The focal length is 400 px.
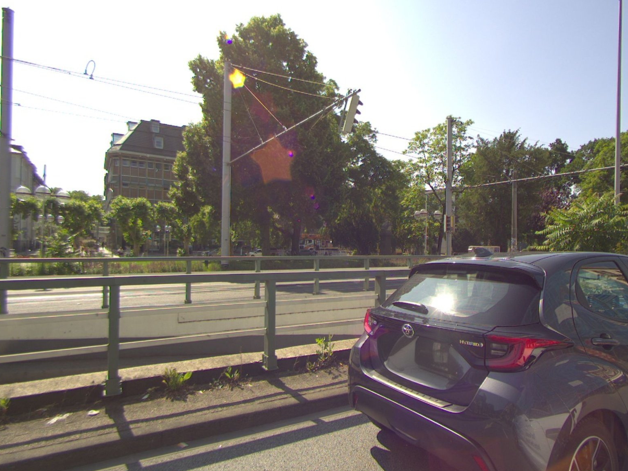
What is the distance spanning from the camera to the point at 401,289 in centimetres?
233

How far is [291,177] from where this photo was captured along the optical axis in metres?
22.8

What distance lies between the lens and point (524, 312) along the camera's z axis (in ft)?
11.4

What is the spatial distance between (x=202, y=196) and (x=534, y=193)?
28972 mm

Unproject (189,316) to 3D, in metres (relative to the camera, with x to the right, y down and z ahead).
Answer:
(-2.49, 1.57, 8.17)

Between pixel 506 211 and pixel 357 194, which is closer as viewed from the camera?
pixel 506 211

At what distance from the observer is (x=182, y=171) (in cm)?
2495

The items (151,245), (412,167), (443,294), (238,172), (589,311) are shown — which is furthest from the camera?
(151,245)

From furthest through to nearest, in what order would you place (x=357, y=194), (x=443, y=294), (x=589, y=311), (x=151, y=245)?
(x=151, y=245) > (x=357, y=194) > (x=589, y=311) > (x=443, y=294)

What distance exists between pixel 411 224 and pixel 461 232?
18.7 meters

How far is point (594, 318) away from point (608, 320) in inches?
4.6

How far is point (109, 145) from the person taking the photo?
227 ft

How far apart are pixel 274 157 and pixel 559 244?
51.9 feet

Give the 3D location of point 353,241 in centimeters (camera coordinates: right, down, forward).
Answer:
(513, 70, 5132)

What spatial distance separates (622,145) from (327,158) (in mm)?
39249

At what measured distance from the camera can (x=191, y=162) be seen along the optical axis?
74.8 feet

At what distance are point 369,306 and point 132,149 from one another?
72.4 metres

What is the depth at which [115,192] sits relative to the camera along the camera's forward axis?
6615cm

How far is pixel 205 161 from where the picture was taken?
72.5 ft

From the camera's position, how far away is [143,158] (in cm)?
6763

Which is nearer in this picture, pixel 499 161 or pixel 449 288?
pixel 449 288

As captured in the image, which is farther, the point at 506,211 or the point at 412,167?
the point at 412,167

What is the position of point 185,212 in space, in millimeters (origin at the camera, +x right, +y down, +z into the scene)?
(-7753, -1319, 24743)
